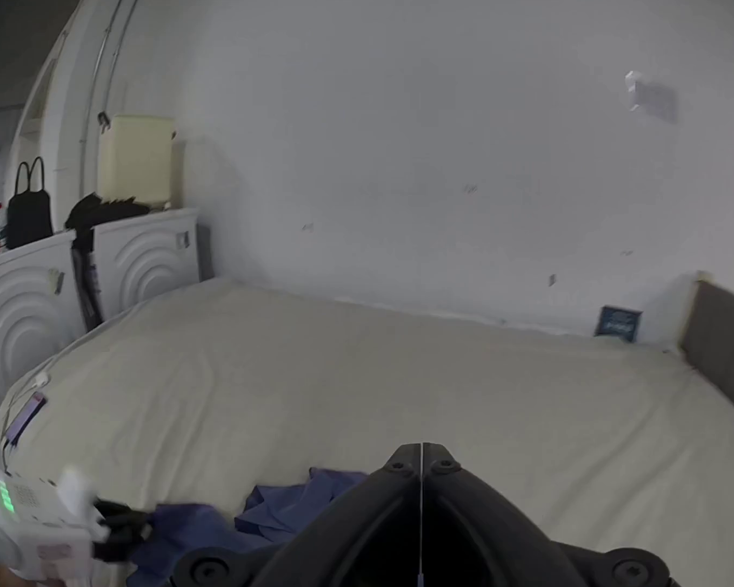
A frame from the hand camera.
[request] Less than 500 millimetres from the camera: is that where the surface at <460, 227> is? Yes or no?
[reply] no
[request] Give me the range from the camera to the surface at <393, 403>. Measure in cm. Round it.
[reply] 57 centimetres
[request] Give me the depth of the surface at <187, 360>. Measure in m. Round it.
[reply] 0.68 metres
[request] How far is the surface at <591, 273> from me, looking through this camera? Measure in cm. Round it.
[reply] 90 centimetres
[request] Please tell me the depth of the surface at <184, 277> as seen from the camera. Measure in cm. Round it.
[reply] 134 centimetres
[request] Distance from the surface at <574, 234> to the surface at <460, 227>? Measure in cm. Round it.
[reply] 42 centimetres
